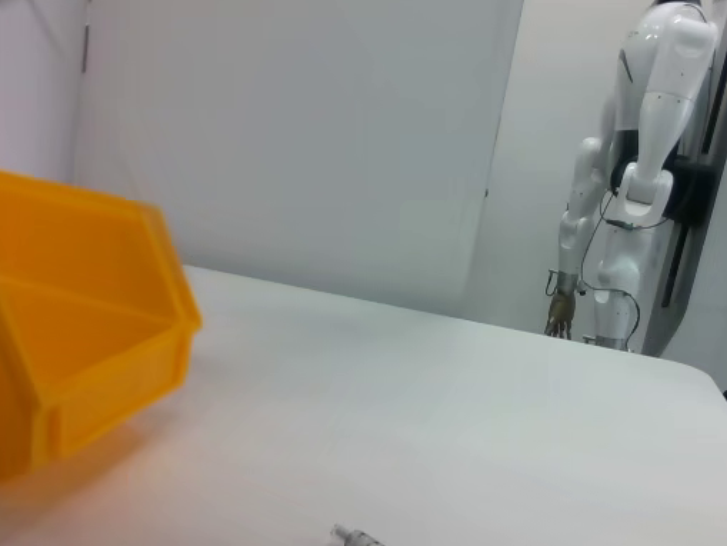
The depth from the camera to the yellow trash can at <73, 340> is 50.5 centimetres.
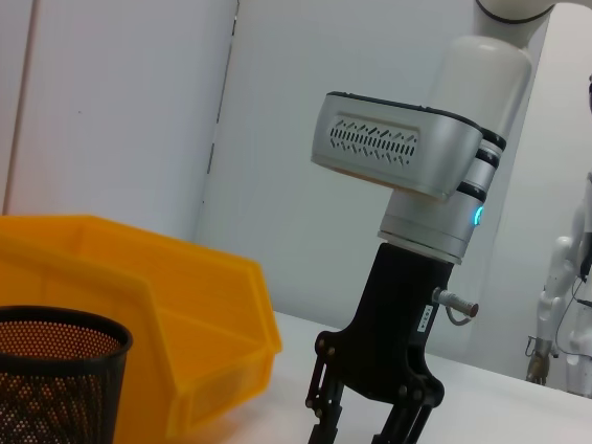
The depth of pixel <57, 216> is 54.1 centimetres.
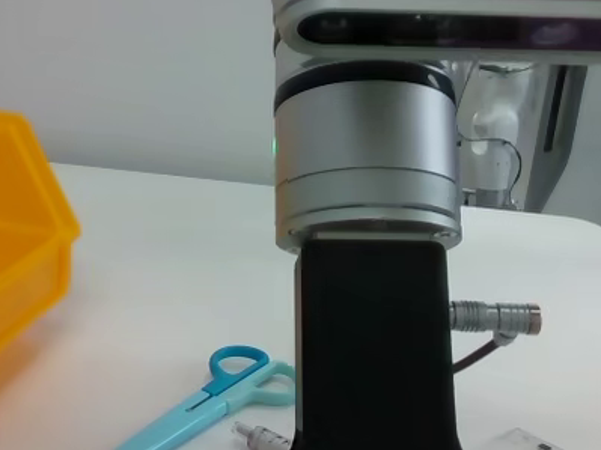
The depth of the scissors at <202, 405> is 44.2 centimetres.
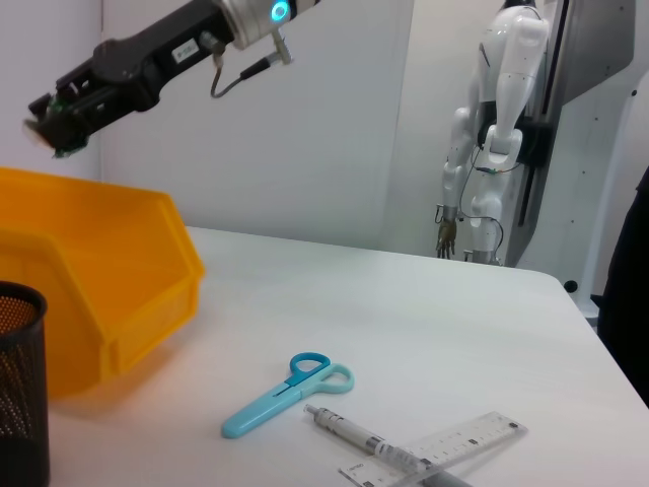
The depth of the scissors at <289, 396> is 43.7 centimetres.
